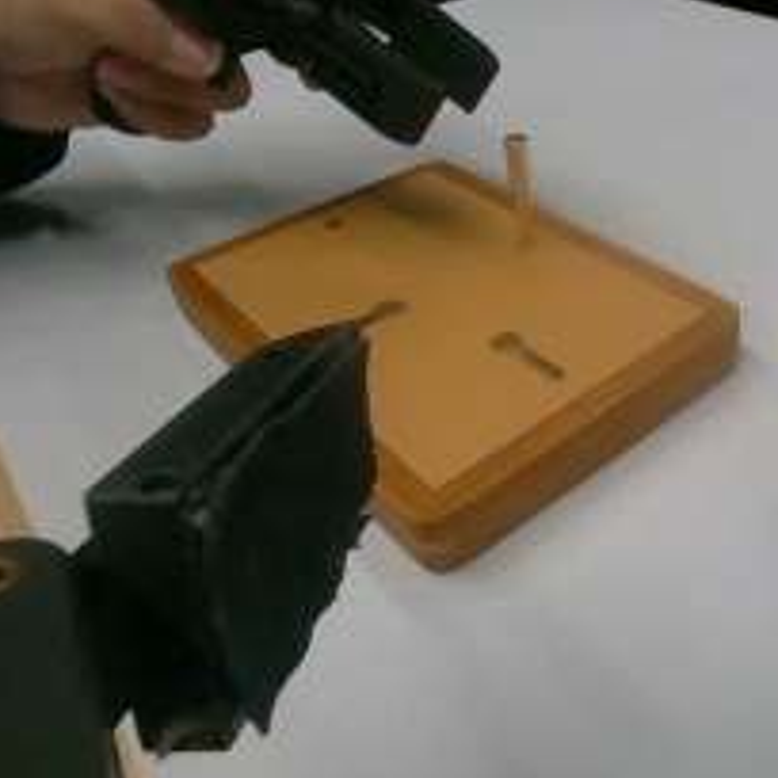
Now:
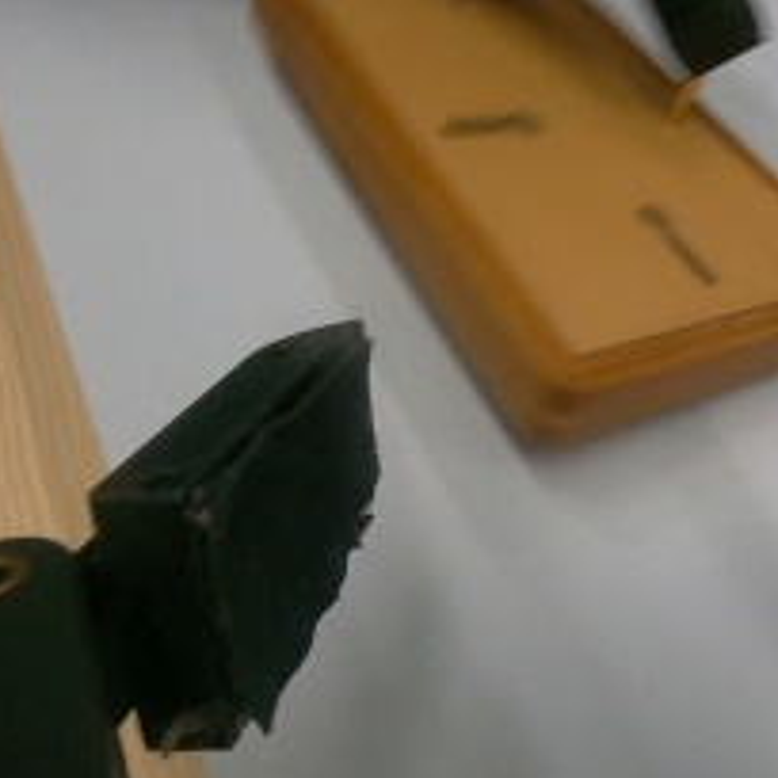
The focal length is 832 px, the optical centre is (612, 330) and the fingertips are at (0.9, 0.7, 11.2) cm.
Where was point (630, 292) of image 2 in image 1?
[483, 417]
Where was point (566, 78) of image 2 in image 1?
[428, 250]
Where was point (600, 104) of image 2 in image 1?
[457, 261]
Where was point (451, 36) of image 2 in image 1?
[328, 254]
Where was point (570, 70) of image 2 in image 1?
[431, 241]
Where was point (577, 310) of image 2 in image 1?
[435, 452]
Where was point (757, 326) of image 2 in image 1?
[604, 398]
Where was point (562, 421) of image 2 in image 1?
[435, 548]
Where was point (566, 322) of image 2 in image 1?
[423, 466]
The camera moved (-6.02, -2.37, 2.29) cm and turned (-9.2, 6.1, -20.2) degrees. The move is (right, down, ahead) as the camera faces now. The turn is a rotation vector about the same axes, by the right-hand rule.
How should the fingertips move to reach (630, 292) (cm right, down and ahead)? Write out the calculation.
Same point in image 1: (483, 417)
Lens distortion: small
With the camera's turn undone = (483, 417) rotated by (9.2, -6.1, 20.2) degrees = (393, 219)
Parallax in x = 393 − 630 = -237 px
Pixels from centre = 393 − 612 = -219 px
Depth = (focal length × move right − pixels from centre × move ahead) / parallax = (832 × (-6.02) − (-219) × 2.29) / (-237) = (-5008.64 − (-501.51)) / (-237) = -4507.13 / (-237) = 19.0 cm
Right of the camera = (x − centre x) × depth / focal length = (630 − 612) × 19.0 / 832 = 0.4 cm
Down from the camera = (y − centre y) × depth / focal length = (292 − 330) × 19.0 / 832 = -0.9 cm
Offset = (right, down, depth) − fingertips = (0.4, -0.9, 19.0) − (0.9, 0.7, 11.2) = (-0.5, -1.6, 7.8) cm
Between the fingers? no
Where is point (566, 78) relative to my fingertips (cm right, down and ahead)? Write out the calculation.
Same point in image 1: (428, 250)
Lens distortion: small
With the camera's turn undone = (428, 250) rotated by (9.2, -6.1, 20.2) degrees = (392, 31)
Parallax in x = 392 − 566 = -174 px
Pixels from centre = 392 − 612 = -220 px
Depth = (focal length × move right − pixels from centre × move ahead) / parallax = (832 × (-6.02) − (-220) × 2.29) / (-174) = (-5008.64 − (-503.8)) / (-174) = -4504.84 / (-174) = 25.9 cm
Right of the camera = (x − centre x) × depth / focal length = (566 − 612) × 25.9 / 832 = -1.4 cm
Down from the camera = (y − centre y) × depth / focal length = (78 − 330) × 25.9 / 832 = -7.8 cm
Offset = (right, down, depth) − fingertips = (-1.4, -7.8, 25.9) − (0.9, 0.7, 11.2) = (-2.3, -8.5, 14.7) cm
Between the fingers? no
